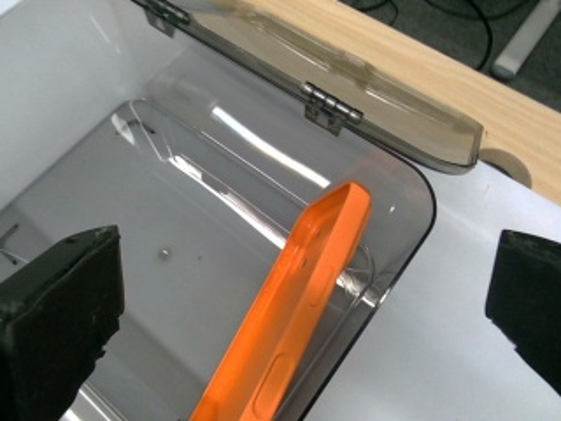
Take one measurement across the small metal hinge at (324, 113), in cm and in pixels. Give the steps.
Real span ~ 1.3 cm
Edges: (319, 124), (334, 98)
Span in pixels = sqrt((334 - 319)**2 + (124 - 98)**2) = 30 px
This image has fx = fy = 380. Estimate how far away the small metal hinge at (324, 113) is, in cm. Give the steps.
Distance from the camera = focal length * real span / span in pixels = 380 * 1.3 / 30 = 16.5 cm
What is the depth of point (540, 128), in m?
0.303
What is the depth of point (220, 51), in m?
0.191
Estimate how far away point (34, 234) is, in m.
0.252
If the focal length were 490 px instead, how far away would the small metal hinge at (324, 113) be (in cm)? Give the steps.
Distance from the camera = focal length * real span / span in pixels = 490 * 1.3 / 30 = 21.2 cm
